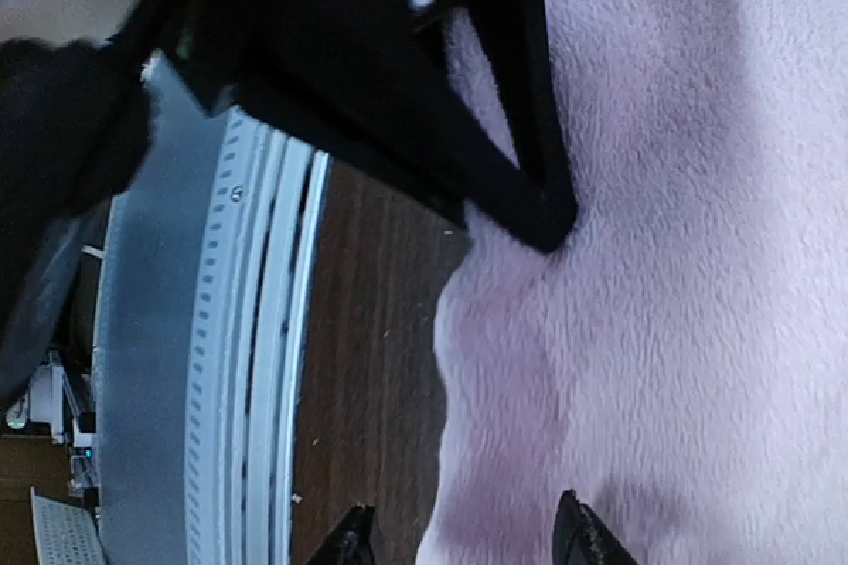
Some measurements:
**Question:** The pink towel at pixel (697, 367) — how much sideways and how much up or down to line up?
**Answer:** 2.1 inches right; 1.1 inches up

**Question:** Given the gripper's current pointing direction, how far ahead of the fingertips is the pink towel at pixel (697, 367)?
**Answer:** 0.8 inches

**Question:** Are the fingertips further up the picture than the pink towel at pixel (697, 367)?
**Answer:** no

